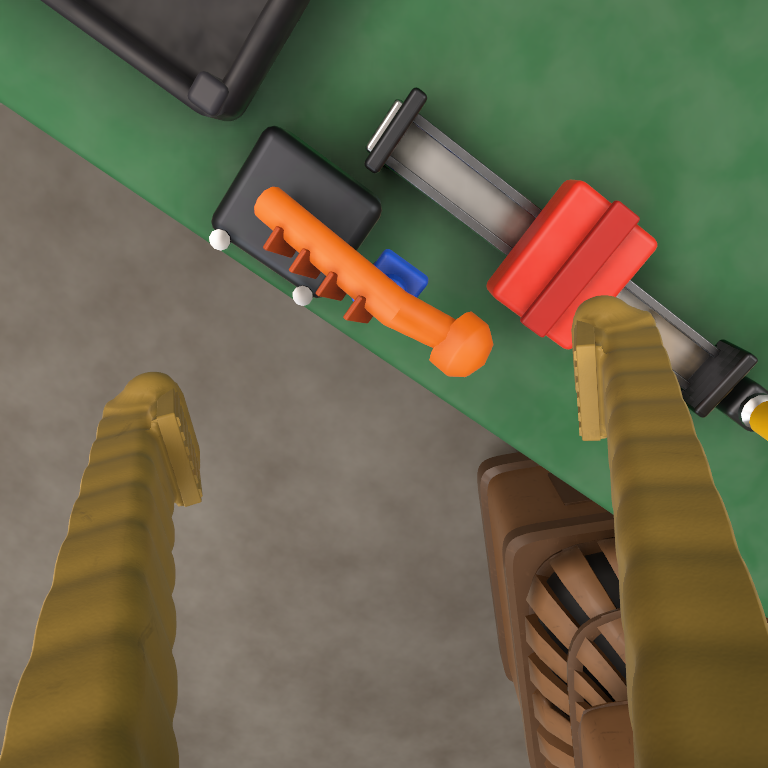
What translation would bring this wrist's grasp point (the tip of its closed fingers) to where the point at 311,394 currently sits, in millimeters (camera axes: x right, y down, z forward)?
(-149, 22, 1064)

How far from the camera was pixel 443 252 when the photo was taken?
16.23 inches

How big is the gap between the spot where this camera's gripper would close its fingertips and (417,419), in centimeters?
109.3

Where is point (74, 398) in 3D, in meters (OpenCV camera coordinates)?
(-0.641, 0.030, 1.291)

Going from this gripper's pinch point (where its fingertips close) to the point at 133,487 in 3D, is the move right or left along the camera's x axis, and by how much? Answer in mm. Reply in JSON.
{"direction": "left", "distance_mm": 60}

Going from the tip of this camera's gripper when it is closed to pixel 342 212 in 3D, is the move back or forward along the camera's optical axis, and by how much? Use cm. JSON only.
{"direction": "forward", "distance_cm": 12.0}

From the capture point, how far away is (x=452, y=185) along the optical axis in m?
0.380

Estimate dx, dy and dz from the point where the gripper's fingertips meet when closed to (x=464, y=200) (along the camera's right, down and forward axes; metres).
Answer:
(0.051, -0.113, 0.149)

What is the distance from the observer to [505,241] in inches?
15.43

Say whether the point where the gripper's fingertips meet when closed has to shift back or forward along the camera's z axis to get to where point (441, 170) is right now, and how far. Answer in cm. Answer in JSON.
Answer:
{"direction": "forward", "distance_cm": 14.3}

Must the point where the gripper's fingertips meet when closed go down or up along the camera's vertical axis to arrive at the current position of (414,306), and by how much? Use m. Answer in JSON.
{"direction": "up", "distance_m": 0.039}

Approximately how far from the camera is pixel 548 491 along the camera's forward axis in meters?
1.164

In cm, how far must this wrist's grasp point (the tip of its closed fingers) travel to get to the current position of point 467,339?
10.5

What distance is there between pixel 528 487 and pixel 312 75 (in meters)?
0.954

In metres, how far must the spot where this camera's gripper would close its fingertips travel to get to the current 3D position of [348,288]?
0.093

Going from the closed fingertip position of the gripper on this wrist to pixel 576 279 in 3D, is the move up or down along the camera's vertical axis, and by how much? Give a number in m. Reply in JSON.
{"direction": "up", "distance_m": 0.061}

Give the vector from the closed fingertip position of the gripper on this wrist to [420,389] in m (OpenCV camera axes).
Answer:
(0.078, 0.011, 1.065)

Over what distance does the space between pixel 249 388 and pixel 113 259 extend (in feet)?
1.176

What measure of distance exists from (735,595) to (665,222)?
375 millimetres

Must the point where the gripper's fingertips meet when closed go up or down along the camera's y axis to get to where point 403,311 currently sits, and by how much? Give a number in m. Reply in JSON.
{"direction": "up", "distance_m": 0.036}
